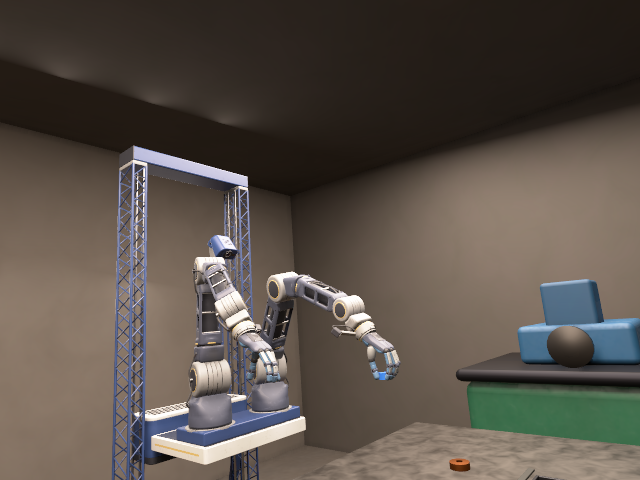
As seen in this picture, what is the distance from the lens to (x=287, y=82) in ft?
8.468

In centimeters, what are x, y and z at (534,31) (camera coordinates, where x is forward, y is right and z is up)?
(226.6, 115.2, 112.0)

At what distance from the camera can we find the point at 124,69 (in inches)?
92.29

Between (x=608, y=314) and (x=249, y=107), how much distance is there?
2.755 metres

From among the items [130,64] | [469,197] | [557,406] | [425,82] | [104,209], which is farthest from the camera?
[469,197]

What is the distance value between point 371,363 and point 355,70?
190.2cm

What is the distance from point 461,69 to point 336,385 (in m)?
3.029

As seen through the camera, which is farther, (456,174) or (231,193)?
(456,174)

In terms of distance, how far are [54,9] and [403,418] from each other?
3673mm

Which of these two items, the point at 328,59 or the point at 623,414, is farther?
the point at 328,59

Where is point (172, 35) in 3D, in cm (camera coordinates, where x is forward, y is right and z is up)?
(210.3, -73.5, 101.9)

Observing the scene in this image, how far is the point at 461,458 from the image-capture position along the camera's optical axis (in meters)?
1.326

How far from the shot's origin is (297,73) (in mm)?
2495

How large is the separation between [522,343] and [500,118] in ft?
6.357

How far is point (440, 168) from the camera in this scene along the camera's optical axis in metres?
3.677

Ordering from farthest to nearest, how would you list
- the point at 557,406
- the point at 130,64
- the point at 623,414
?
the point at 130,64 > the point at 557,406 > the point at 623,414

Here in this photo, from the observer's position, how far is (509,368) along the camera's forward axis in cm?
195.3

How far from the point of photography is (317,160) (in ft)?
12.652

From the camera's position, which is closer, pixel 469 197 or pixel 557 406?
pixel 557 406

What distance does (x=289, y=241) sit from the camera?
186.01 inches

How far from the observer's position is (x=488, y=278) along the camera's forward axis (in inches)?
130.54

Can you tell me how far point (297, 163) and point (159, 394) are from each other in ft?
7.420

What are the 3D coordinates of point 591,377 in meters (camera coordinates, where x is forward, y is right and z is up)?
(1.693, 1.089, -0.552)
